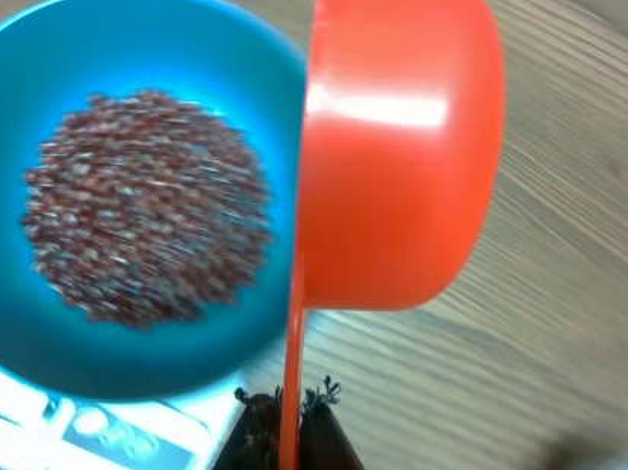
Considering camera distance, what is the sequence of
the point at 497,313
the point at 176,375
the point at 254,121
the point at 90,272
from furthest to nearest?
the point at 497,313 → the point at 254,121 → the point at 90,272 → the point at 176,375

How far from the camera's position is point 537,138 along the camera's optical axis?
34.0cm

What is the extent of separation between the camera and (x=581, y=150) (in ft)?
1.131

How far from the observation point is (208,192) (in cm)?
23.9

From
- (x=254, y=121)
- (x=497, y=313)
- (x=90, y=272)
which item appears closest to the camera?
(x=90, y=272)

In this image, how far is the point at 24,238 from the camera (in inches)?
8.74

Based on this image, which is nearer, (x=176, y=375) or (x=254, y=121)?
(x=176, y=375)

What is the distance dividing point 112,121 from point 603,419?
0.342 m

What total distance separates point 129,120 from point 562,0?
319 mm

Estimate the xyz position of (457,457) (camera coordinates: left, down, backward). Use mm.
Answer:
(-87, 134, -295)

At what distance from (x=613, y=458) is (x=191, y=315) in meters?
0.282

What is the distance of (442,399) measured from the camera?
299mm

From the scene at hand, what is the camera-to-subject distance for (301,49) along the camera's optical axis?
0.316 m

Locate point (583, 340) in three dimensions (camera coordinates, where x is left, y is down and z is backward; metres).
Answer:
(-0.176, 0.069, -0.322)

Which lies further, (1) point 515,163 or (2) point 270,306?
(1) point 515,163

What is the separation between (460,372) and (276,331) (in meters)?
0.153

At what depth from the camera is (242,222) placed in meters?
0.242

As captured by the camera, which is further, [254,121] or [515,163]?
[515,163]

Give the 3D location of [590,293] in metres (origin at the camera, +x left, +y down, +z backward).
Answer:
(-0.184, 0.039, -0.329)

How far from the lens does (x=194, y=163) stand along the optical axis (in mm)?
240

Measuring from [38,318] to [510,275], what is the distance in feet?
0.889

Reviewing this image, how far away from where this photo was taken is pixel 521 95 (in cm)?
34.3

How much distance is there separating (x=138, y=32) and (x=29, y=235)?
0.105 metres
